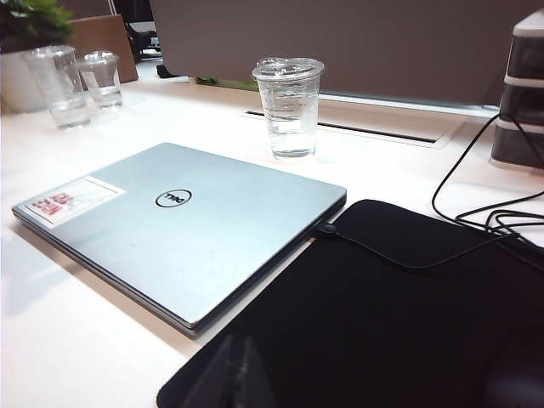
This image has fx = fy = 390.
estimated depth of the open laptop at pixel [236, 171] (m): open laptop not visible
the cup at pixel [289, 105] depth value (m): 0.498
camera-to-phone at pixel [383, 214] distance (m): no phone in this image
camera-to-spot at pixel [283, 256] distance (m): 0.344
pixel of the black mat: [382, 315]
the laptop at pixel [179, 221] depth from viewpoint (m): 0.393
